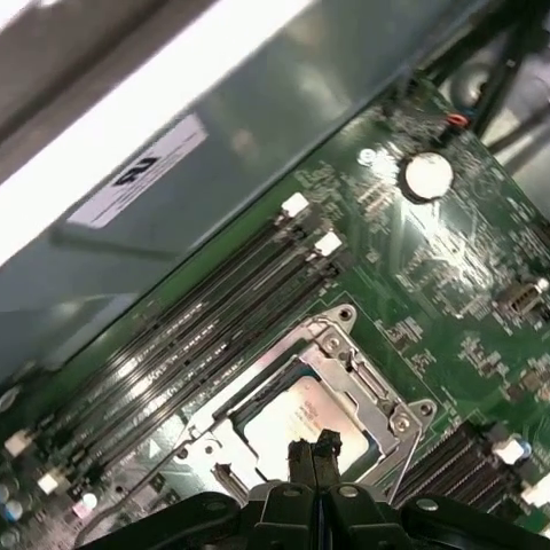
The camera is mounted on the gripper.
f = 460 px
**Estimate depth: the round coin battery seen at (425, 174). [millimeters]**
196 mm, roughly.

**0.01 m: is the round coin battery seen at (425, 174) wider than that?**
yes

